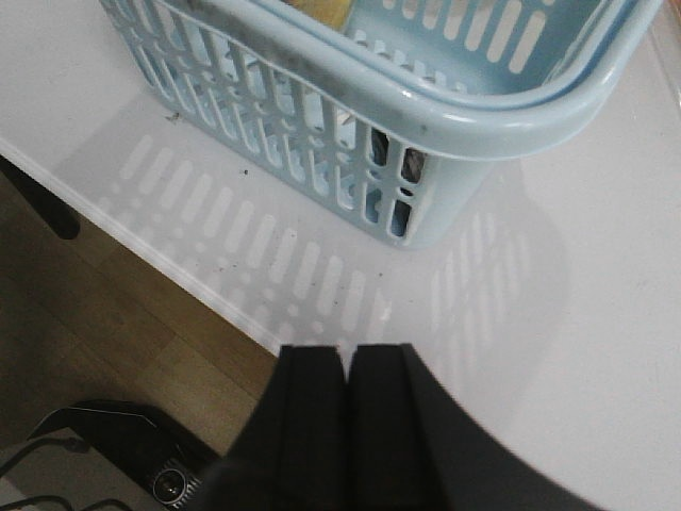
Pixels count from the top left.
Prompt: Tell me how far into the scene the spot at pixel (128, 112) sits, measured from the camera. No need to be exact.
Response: ~16 in

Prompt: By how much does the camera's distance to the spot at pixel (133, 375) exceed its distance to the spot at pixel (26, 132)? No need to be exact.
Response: ~27 in

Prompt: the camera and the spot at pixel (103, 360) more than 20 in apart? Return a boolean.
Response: true

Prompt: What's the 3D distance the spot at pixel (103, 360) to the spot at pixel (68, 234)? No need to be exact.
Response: ~12 in

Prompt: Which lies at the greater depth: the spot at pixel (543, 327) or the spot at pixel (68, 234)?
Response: the spot at pixel (68, 234)

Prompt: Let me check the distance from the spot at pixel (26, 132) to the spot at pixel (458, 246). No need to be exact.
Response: ~13 in

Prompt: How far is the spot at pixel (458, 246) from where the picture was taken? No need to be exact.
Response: ~15 in

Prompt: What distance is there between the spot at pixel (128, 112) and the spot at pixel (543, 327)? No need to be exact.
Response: ~13 in

